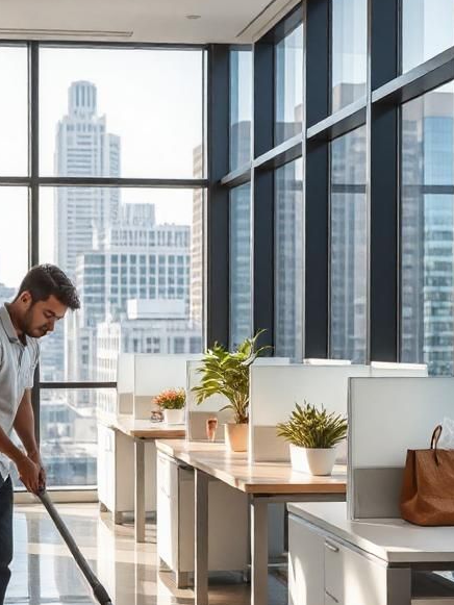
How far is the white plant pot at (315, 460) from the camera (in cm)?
552.7
